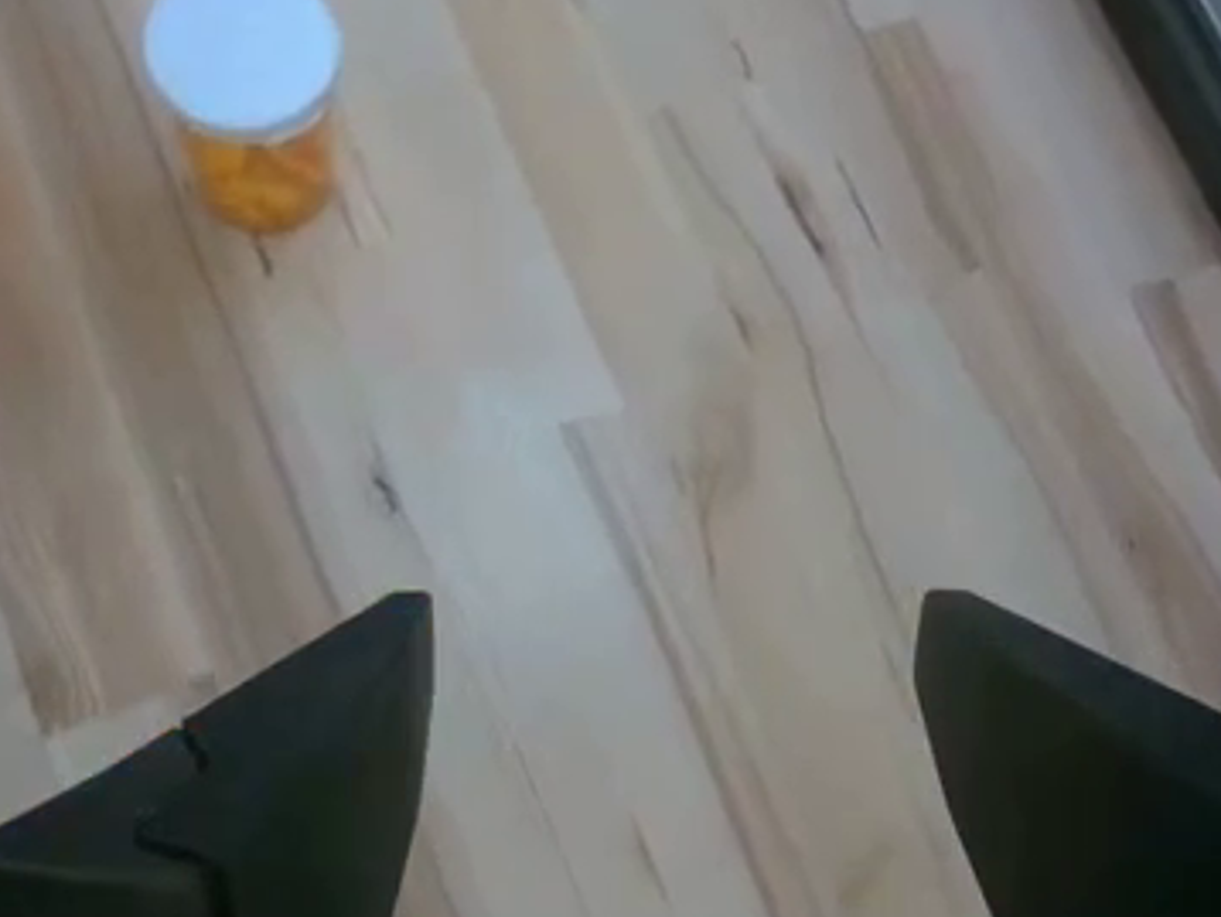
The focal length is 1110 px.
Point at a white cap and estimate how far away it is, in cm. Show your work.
Pixel: (240, 25)
Opposite edges: (144, 52), (339, 52)
Size in pixels = 339 − 144 = 195 px
Real size ≈ 4.4 cm
Depth = focal length × real size / size in pixels = 1110 × 4.4 / 195 = 25.0 cm
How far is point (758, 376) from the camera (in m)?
0.334
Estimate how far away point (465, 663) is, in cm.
29.8
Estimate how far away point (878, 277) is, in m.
0.350
